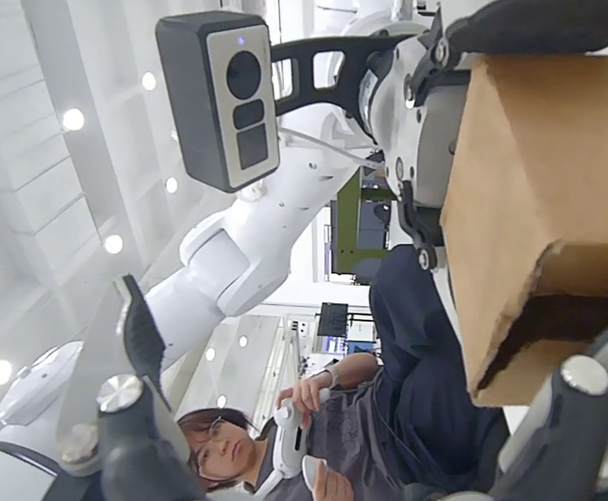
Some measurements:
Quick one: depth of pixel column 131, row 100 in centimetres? Approx. 556.5 cm
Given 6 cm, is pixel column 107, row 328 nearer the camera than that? No
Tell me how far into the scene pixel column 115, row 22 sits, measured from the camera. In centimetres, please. Approx. 521.4 cm
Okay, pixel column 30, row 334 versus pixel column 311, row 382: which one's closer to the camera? Pixel column 311, row 382
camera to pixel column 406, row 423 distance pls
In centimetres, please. Approx. 81.7 cm
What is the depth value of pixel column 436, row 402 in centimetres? Approx. 75.9 cm
